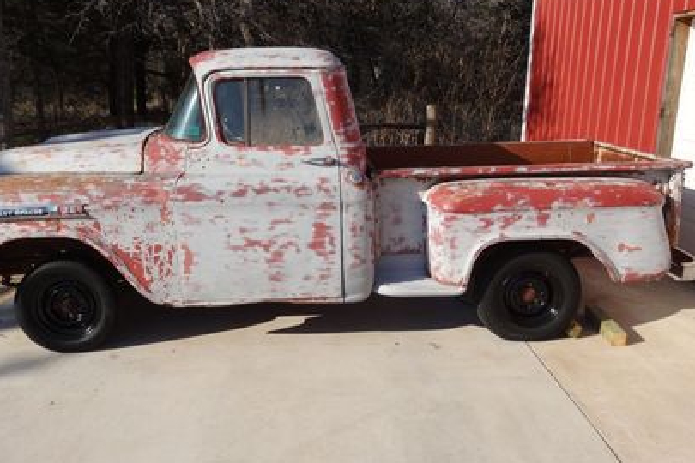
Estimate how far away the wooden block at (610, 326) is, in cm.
450.4
